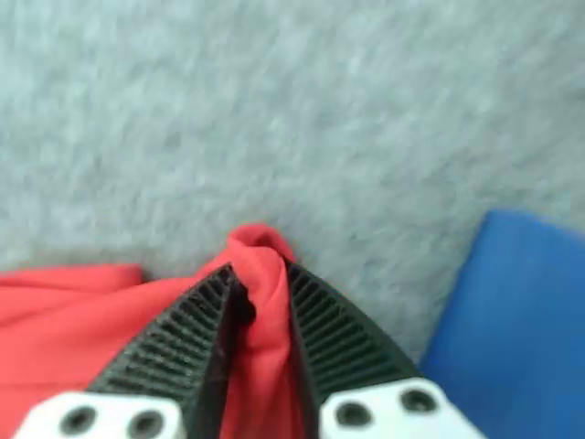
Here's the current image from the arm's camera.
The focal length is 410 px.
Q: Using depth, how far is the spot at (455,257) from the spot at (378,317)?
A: 3 centimeters
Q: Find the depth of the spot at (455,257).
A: 13 centimeters
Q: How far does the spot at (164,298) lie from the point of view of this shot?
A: 12 centimeters
